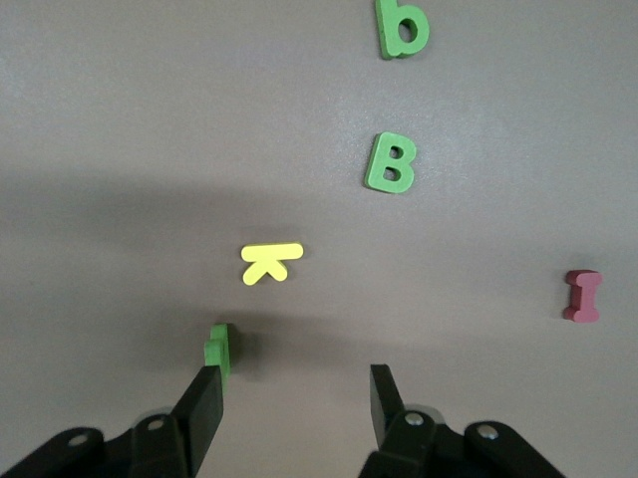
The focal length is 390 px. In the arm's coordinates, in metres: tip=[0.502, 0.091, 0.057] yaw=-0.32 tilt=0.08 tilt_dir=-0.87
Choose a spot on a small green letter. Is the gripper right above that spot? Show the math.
Small green letter: at (393, 15)
Where the gripper would land: (293, 325)
Offset right in the image ≈ 0.055 m
Offset up in the image ≈ 0.167 m
Image right, in the arm's axes = (cos(yaw), sin(yaw)) = (cos(-0.32), sin(-0.32)) = (0.949, -0.315)
Image up, in the arm's axes = (-sin(yaw), cos(yaw)) = (0.315, 0.949)
Move = offset right * image right + offset up * image up = 0.055 * (0.949, -0.315) + 0.167 * (0.315, 0.949) = (0.105, 0.141) m
Goal = tip + move = (0.502, 0.091) + (0.105, 0.141) = (0.607, 0.232) m
Length of the move = sqrt(0.105^2 + 0.141^2) = 0.176 m
Lined up (within 0.02 m)? 0.176 >= 0.02, so no
